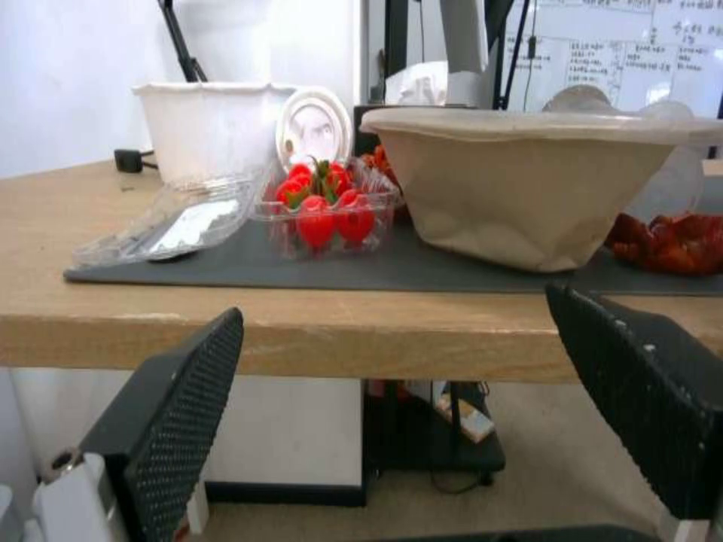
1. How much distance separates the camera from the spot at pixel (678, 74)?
2.347 meters.
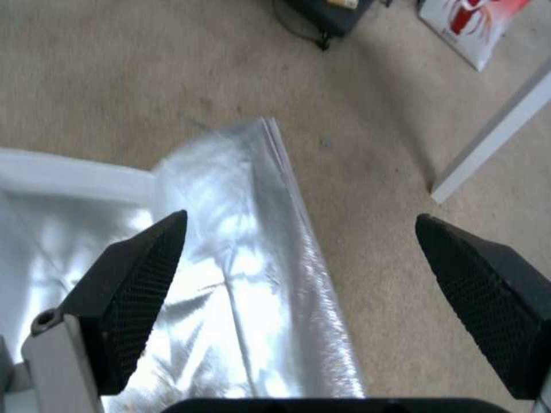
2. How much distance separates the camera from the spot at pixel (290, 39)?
0.784 meters.
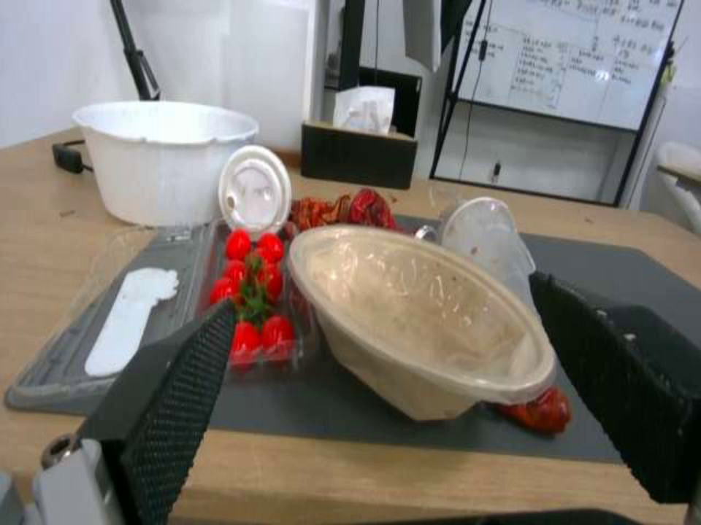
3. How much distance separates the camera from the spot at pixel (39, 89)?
0.715 meters.
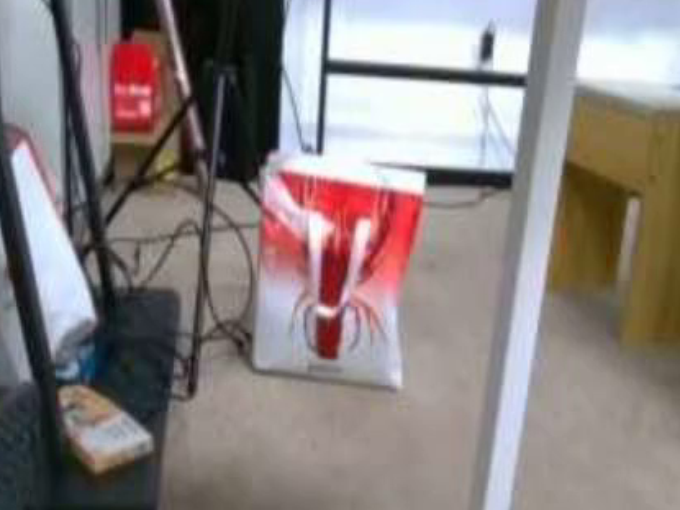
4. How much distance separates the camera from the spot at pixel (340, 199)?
1.436 meters.
